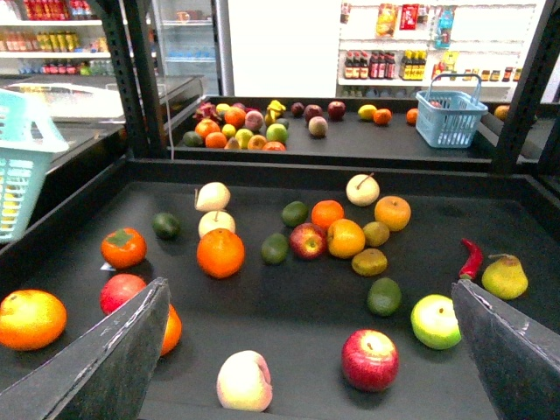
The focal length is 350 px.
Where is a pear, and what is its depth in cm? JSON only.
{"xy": [504, 279], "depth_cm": 67.0}
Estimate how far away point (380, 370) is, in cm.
48.5
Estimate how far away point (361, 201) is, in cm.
99.2
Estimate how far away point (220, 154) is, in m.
1.169
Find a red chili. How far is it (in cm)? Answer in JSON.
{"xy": [469, 270], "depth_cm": 73.4}
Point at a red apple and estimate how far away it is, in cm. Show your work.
Position in the image: (370, 354)
Opposite edges: (370, 330), (370, 391)
Apparent size = 391 - 330 = 61 px
True size: about 8.4 cm
Distance from the camera = focal length * true size / apparent size = 350 * 8.4 / 61 = 48.2 cm
